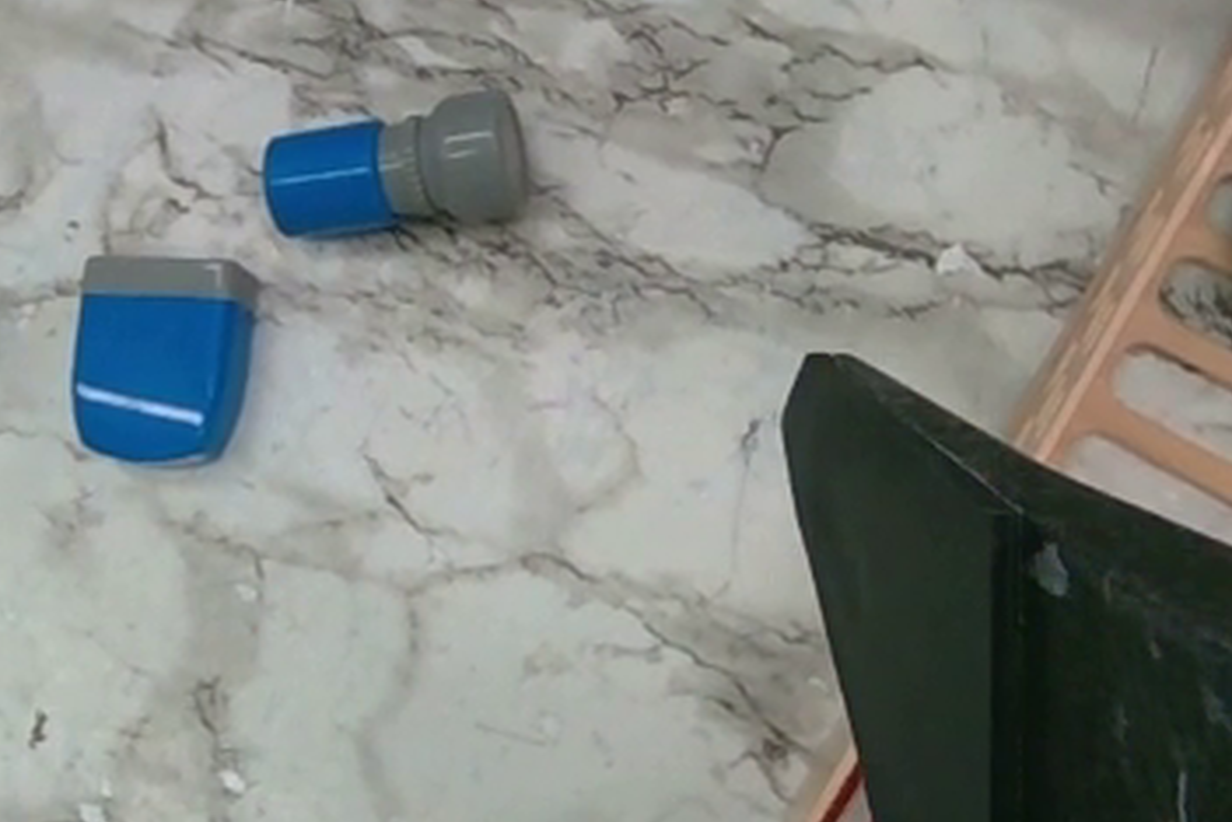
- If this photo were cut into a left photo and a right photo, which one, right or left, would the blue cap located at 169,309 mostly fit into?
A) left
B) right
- A)
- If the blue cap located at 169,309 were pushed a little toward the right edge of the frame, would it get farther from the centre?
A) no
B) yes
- A)
